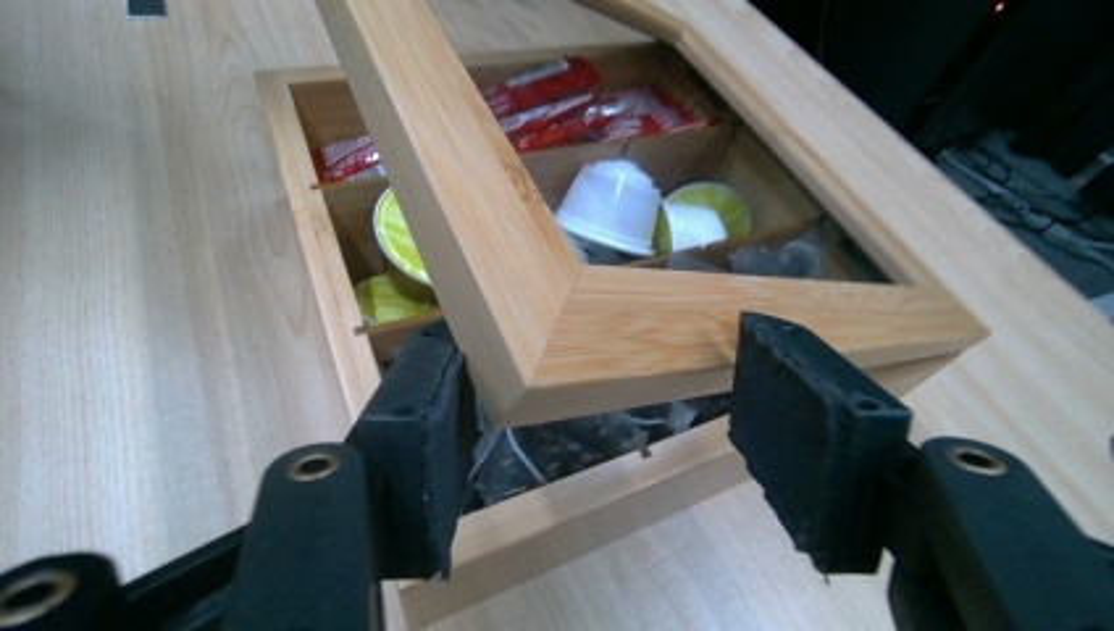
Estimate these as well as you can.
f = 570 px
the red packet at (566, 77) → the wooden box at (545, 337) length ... 218 mm
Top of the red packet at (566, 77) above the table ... 77 mm
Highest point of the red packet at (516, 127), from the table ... 72 mm
